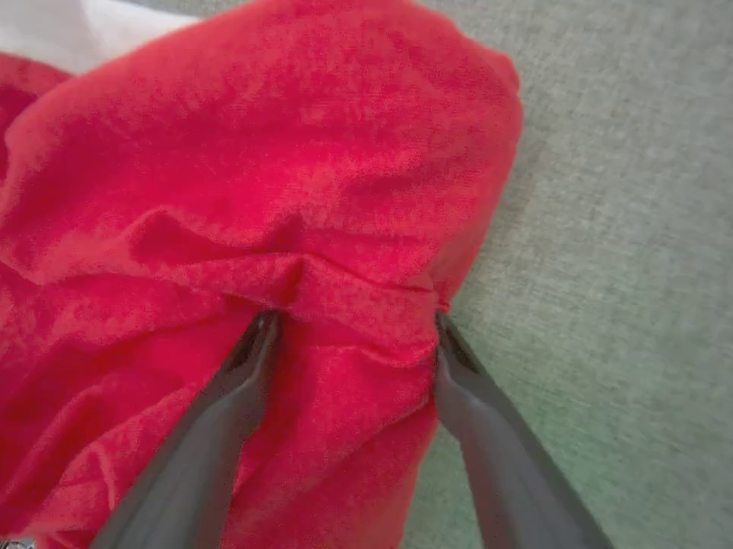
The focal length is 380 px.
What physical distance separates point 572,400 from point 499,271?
3.5 cm

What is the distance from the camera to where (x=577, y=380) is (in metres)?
0.088

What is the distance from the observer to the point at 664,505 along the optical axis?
8.0 centimetres

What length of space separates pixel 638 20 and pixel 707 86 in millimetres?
24

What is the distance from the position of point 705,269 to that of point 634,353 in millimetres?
25

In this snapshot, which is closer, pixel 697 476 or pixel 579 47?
pixel 697 476

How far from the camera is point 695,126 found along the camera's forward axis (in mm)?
93

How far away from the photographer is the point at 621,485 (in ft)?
0.271

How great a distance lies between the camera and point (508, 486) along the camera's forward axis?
0.061 m

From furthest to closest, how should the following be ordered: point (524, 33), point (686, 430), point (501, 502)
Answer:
point (524, 33) > point (686, 430) > point (501, 502)

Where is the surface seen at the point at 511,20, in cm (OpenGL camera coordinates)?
(3.9, 6.9, -10.7)

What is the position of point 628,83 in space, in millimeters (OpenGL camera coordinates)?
(66, 48, -98)

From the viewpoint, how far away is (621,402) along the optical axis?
8.5 centimetres

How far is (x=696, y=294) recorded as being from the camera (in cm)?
8.6

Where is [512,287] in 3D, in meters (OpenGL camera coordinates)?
(0.036, -0.003, -0.094)

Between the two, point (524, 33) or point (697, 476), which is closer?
point (697, 476)

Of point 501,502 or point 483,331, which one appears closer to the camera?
point 501,502

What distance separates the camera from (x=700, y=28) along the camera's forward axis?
97 millimetres

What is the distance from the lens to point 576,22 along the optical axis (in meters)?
0.104

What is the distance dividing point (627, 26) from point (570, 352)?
0.085 m

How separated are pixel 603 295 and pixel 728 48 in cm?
7.0

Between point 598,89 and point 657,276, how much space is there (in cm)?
4.9

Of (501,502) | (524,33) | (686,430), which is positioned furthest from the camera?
(524,33)
